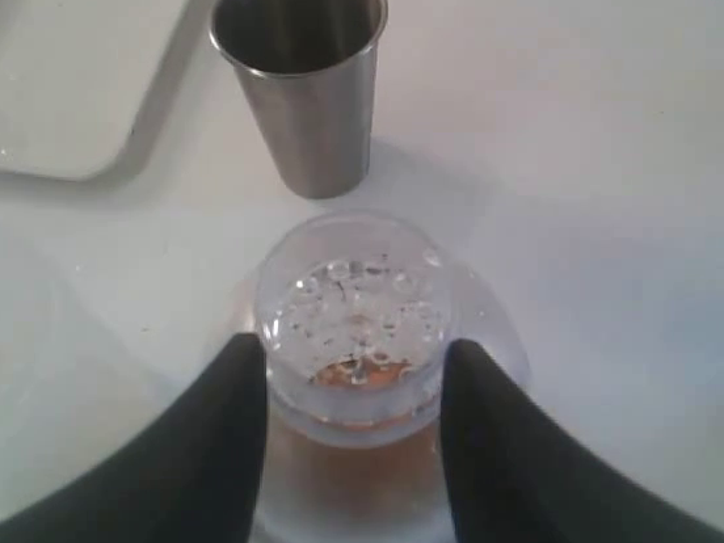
the spot at pixel <158, 30> camera distance: 18.9 inches
camera-to-spot at pixel <310, 133> distance: 12.9 inches
lens-to-spot at pixel <28, 224> distance: 16.1 inches
the spot at pixel <99, 60> camera distance: 18.4 inches
the spot at pixel <0, 176> range from camera: 16.9 inches
Euclidean distance the spot at pixel <310, 133> to the spot at pixel <28, 224>: 8.1 inches
